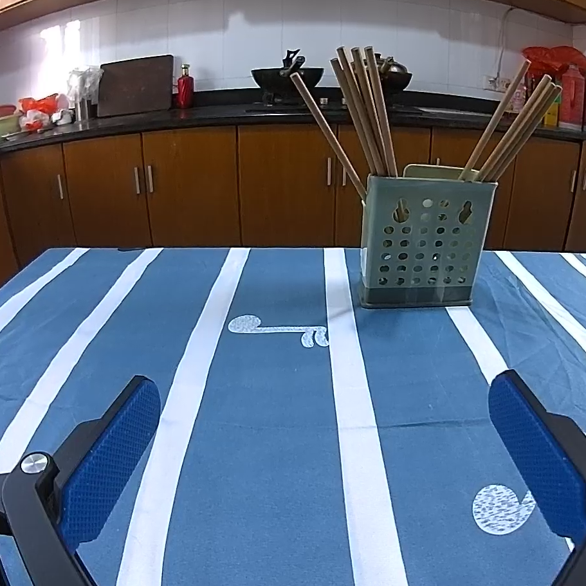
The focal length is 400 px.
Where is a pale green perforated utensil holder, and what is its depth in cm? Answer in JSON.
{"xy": [424, 220], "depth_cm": 38.1}
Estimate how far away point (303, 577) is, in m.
0.159
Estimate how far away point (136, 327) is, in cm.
36.5
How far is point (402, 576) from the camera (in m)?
0.159
